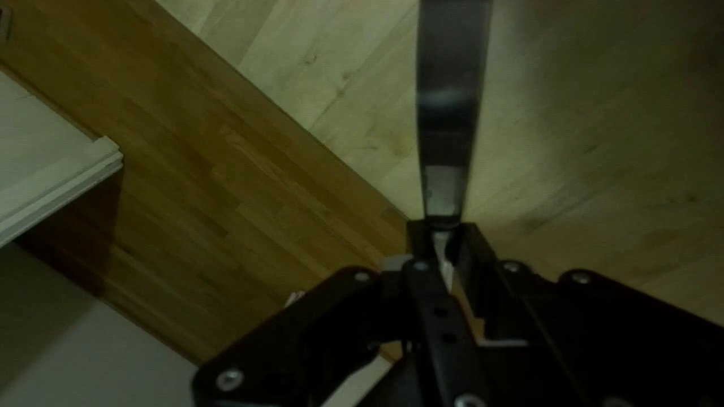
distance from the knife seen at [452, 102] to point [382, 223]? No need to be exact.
approx. 1244 millimetres
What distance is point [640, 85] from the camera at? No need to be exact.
approx. 172 millimetres
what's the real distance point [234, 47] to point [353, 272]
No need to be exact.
approx. 143 millimetres
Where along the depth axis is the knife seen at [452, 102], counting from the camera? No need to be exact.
approx. 140 millimetres
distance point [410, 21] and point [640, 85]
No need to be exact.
approx. 99 millimetres
